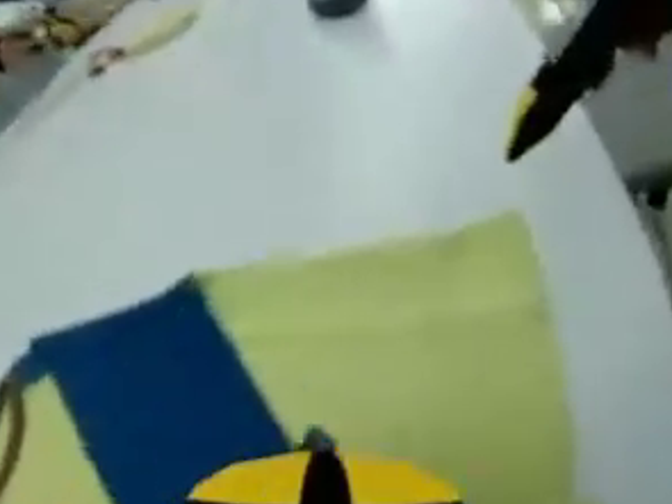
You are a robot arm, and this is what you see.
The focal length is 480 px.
camera range to the spot at pixel (226, 247): 15.4 inches.
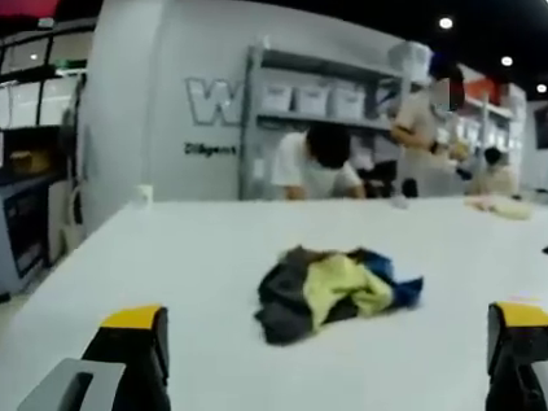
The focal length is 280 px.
camera range to the spot at pixel (321, 245): 25.1 inches.
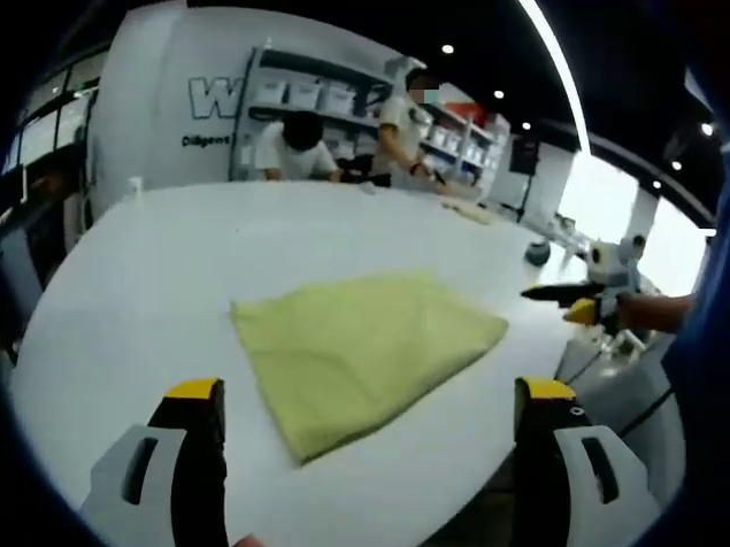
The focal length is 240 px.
camera range to the spot at pixel (550, 152): 149.5 inches.
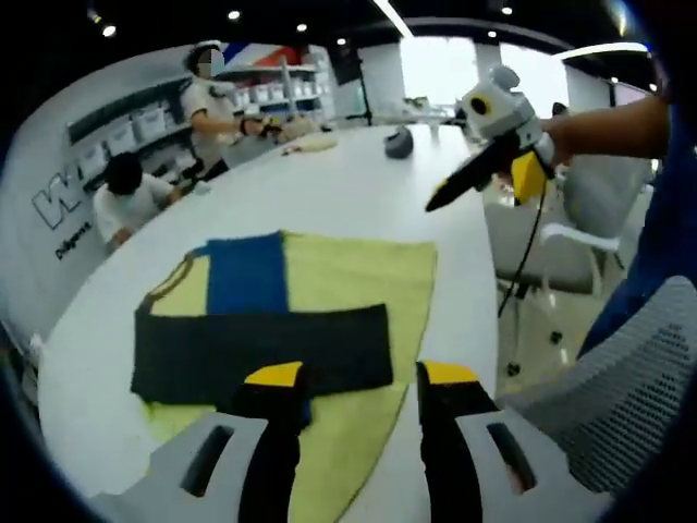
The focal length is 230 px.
camera range to the spot at pixel (472, 256): 11.0 inches.
